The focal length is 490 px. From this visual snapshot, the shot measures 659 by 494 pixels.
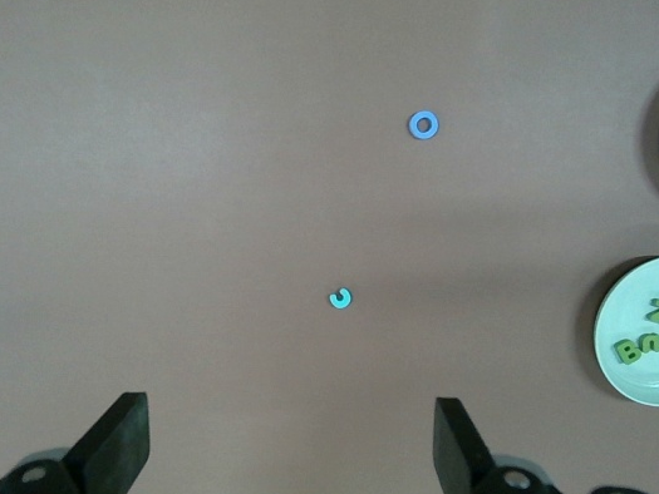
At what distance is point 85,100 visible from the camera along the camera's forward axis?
558 mm

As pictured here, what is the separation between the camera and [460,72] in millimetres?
577

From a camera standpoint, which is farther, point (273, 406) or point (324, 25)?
point (273, 406)

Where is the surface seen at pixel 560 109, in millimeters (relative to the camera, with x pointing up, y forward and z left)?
(168, 591, -282)

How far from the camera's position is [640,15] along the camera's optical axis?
578mm

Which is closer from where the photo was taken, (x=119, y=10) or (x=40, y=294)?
(x=119, y=10)

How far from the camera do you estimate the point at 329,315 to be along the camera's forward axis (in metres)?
0.615

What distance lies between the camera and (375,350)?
626 mm

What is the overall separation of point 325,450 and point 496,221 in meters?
0.370

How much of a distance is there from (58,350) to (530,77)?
2.203 ft

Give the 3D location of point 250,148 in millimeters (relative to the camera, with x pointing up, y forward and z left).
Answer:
(118, 578, 94)

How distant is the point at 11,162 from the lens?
22.24 inches

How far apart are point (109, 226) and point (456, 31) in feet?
1.558

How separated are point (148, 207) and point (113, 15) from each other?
22.3cm

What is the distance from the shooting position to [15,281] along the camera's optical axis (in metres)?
0.587

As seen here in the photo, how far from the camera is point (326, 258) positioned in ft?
1.981

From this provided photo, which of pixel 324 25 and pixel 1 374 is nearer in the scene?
pixel 324 25

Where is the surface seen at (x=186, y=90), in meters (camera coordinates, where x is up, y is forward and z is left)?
(0.183, 0.563, 0.168)

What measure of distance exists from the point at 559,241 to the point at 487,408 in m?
0.237

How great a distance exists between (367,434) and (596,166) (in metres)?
0.450

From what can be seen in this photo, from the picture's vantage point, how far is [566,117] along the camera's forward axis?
593 millimetres
